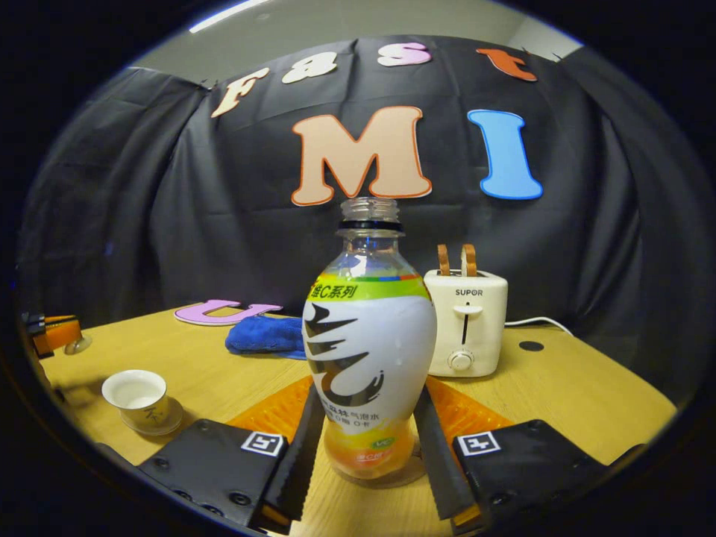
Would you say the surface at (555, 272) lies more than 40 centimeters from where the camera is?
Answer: yes
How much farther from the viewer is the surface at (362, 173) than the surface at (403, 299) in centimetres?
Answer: 54.0 centimeters
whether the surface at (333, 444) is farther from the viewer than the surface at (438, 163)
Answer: no
